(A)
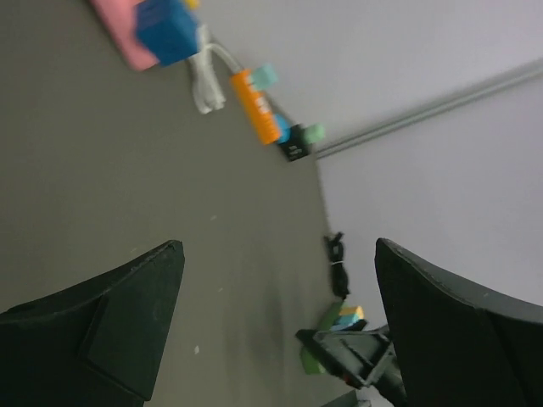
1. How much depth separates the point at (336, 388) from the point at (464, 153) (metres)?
Approx. 0.179 m.
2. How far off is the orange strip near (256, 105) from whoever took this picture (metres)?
Approx. 0.697 m.
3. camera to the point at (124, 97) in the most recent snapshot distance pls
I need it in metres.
Approx. 0.409 m.
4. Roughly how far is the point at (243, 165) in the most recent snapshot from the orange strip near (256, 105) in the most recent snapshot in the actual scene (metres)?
Approx. 0.157 m.
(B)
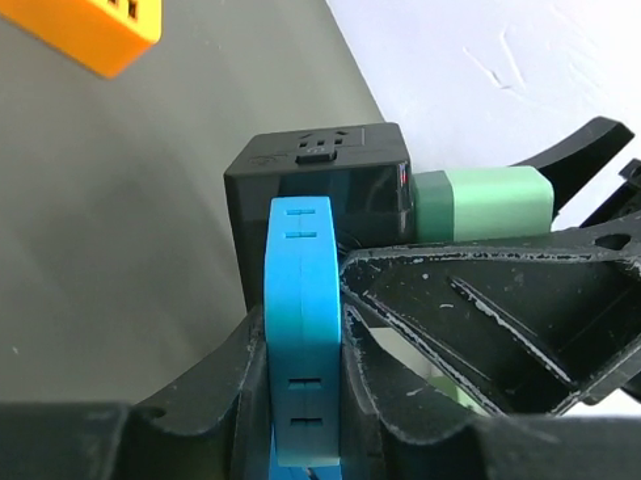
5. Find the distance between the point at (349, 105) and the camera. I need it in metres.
Approx. 0.478 m.
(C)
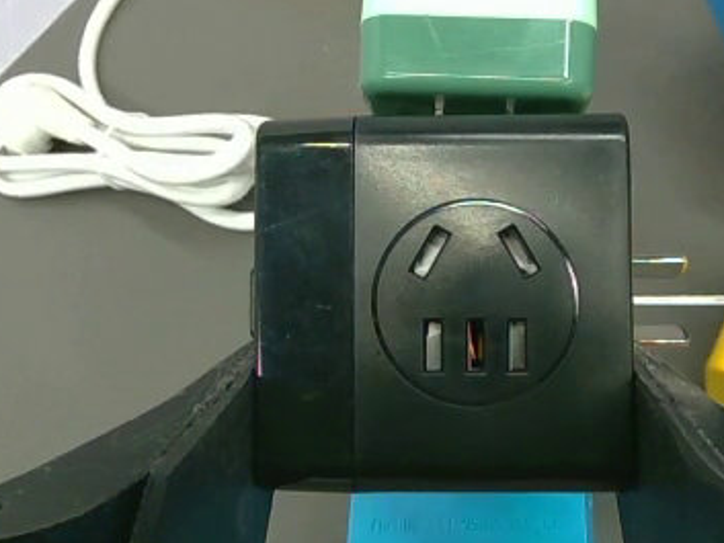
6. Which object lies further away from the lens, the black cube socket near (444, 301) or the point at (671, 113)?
The point at (671, 113).
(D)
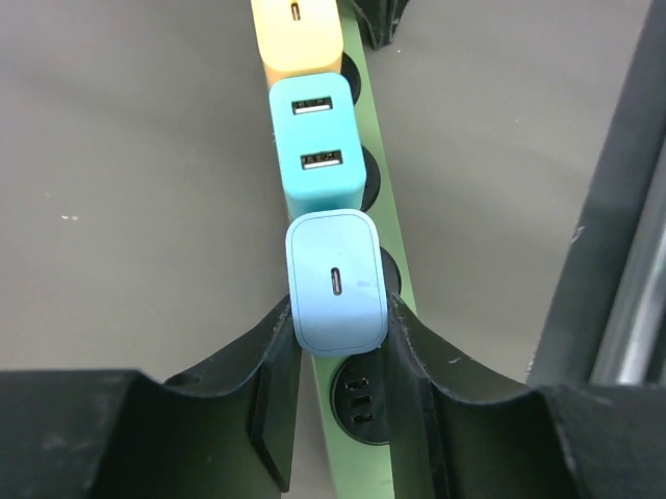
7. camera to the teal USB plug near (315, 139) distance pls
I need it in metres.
Approx. 0.126 m.
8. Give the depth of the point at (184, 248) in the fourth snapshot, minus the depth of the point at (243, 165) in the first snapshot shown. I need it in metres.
-0.419 m.
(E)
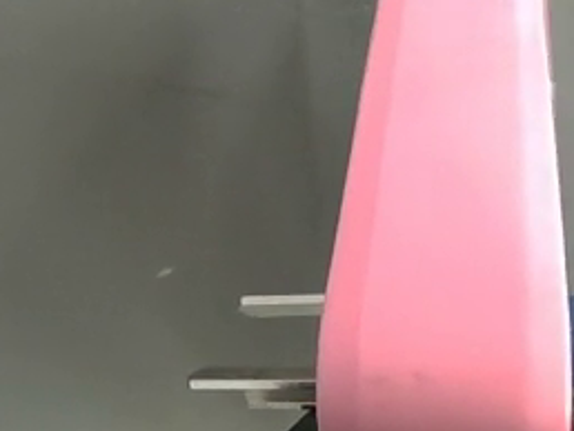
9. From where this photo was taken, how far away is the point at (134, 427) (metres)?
Approx. 0.197 m.
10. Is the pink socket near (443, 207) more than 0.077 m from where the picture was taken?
Yes.
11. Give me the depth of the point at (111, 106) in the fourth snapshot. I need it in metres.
Approx. 0.211 m.
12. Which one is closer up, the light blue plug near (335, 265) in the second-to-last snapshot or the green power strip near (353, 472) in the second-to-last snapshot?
The light blue plug.
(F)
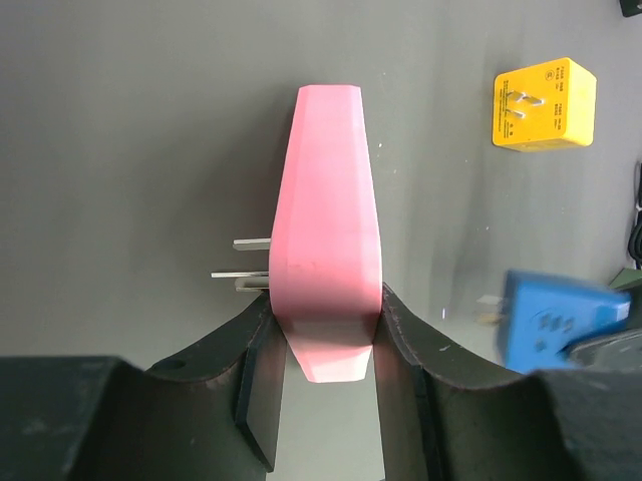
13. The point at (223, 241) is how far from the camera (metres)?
Approx. 0.184 m.
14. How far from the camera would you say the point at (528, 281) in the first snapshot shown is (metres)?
Approx. 0.728 m.
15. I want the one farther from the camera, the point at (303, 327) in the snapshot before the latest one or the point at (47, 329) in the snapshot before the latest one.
The point at (303, 327) in the snapshot before the latest one.
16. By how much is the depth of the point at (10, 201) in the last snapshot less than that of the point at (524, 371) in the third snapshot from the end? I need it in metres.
0.061 m.
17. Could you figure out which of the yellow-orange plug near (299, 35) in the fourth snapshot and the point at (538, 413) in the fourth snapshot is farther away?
The yellow-orange plug near (299, 35) in the fourth snapshot.
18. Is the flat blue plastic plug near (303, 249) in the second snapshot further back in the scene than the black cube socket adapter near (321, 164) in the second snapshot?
No.
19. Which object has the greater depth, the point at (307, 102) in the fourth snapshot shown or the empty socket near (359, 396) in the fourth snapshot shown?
The empty socket near (359, 396) in the fourth snapshot shown.
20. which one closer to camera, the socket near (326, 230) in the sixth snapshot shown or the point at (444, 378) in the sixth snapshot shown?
The point at (444, 378) in the sixth snapshot shown.
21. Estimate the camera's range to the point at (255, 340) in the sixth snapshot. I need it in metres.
Approx. 0.091 m.
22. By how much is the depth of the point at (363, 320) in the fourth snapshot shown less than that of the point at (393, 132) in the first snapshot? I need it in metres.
0.867 m.
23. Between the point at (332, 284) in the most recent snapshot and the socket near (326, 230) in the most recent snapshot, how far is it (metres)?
Approx. 0.015 m.
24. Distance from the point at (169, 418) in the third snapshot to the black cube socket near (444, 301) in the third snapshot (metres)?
Approx. 0.042 m.
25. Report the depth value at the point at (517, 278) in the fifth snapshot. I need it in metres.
Approx. 0.108 m.
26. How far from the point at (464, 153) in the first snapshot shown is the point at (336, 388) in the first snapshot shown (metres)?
Approx. 0.666 m.
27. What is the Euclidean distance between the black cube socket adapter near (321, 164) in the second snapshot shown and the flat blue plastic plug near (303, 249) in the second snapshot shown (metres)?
Approx. 0.049 m.
